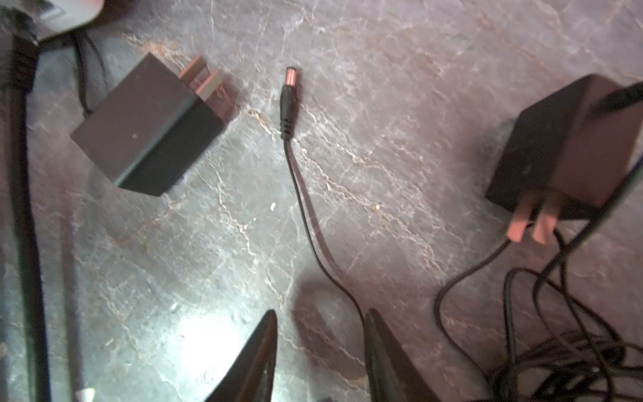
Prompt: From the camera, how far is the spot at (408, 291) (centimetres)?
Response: 11

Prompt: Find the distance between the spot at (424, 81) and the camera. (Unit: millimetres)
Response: 125

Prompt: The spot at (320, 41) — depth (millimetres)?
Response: 128

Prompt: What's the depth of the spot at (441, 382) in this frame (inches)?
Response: 4

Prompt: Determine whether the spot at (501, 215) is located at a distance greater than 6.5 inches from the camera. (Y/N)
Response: N.

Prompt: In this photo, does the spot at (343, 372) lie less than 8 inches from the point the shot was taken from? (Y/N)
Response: Y.

